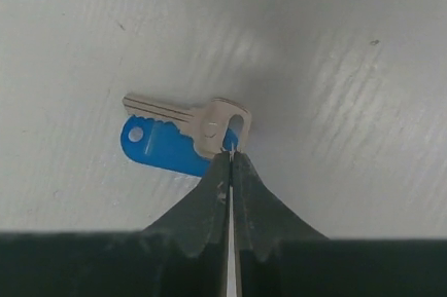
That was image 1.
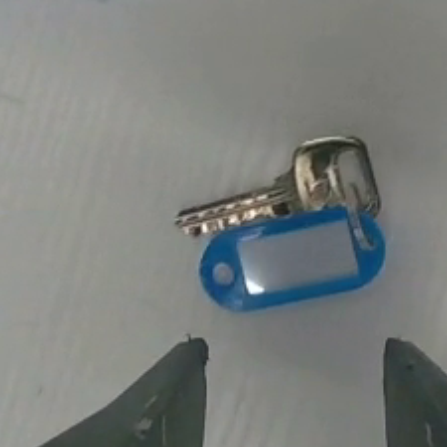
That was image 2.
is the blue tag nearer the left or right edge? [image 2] right
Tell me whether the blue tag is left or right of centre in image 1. left
